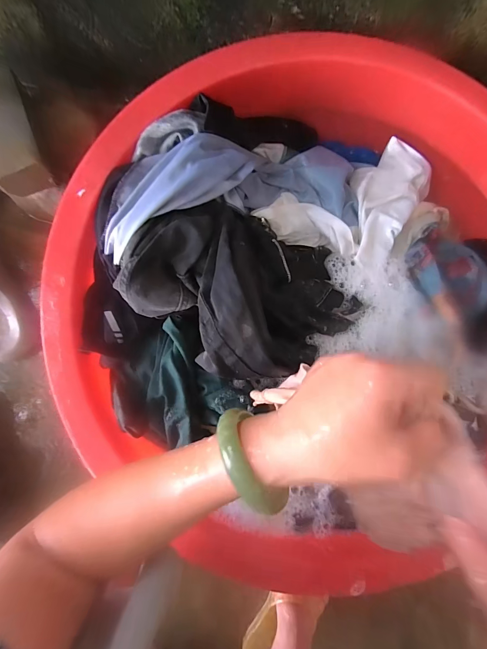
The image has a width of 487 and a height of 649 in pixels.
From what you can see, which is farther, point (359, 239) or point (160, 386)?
point (359, 239)

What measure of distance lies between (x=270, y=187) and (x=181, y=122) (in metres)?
0.136

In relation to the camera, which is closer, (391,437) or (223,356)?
(391,437)

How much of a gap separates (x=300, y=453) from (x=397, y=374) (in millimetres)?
70

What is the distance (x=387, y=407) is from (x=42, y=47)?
0.691 meters

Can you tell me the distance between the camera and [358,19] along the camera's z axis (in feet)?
1.375

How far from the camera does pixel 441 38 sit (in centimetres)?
43.2

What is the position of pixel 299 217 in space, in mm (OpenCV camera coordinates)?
(80, -154, 446)

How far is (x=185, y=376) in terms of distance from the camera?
369 mm

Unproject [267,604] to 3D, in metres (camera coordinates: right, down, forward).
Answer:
(0.038, 0.446, 0.490)

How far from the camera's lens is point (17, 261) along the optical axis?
56.5 centimetres

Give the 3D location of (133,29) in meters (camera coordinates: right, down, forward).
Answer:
(-0.161, -0.433, 0.459)

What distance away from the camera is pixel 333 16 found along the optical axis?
42.0 centimetres

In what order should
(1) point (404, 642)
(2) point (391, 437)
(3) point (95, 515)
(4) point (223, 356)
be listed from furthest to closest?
(1) point (404, 642) > (4) point (223, 356) > (3) point (95, 515) > (2) point (391, 437)

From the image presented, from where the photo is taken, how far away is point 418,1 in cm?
39.7

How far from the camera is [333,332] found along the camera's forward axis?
41.5cm

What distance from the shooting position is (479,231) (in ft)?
1.524

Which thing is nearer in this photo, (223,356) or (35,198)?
(223,356)

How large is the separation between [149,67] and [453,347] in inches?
25.31

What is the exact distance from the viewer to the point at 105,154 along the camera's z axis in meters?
0.389

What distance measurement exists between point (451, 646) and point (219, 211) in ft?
2.413

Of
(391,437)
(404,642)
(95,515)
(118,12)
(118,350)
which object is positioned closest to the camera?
(391,437)

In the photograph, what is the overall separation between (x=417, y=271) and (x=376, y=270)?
0.059 meters
